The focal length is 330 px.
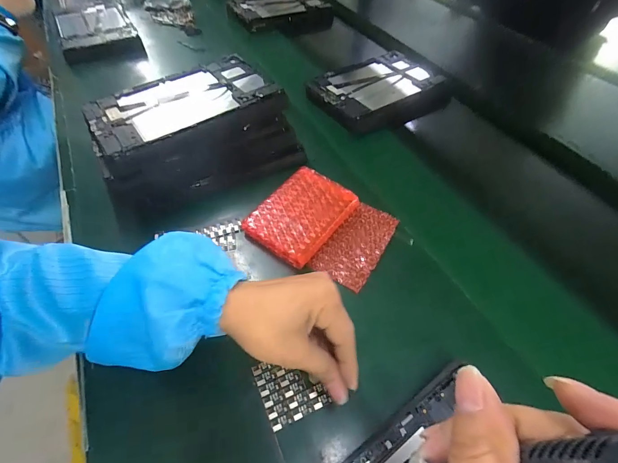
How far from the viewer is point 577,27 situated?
2.594ft

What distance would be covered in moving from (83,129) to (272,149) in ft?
1.36

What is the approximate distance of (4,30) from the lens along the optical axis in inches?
24.35

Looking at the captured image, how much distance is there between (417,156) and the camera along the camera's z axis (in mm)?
626

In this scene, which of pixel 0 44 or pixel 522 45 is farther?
pixel 522 45

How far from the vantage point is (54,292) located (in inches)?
9.51

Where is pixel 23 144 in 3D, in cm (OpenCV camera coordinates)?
(-60.3, -18.5, 68.8)

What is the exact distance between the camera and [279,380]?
305 mm

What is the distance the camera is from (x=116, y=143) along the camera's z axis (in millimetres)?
376

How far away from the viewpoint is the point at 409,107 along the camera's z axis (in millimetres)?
577

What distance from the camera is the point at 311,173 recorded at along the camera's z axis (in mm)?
429

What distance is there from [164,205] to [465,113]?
55.4 cm

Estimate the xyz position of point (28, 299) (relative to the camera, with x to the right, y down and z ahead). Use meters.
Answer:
(-0.205, 0.050, 0.238)

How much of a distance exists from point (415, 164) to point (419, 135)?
59 mm

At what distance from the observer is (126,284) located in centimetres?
23.0

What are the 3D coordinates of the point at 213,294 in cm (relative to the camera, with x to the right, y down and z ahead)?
(-6.6, 4.4, 22.6)

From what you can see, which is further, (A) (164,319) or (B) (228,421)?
(B) (228,421)

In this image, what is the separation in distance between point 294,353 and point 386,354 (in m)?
0.12

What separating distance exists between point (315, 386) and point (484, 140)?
0.57 metres

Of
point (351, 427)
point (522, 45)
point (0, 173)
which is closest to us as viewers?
point (351, 427)

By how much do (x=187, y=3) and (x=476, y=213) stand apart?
0.86 m

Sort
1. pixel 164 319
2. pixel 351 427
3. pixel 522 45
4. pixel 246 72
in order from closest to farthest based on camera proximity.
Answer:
pixel 164 319
pixel 351 427
pixel 246 72
pixel 522 45

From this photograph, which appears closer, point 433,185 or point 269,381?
point 269,381
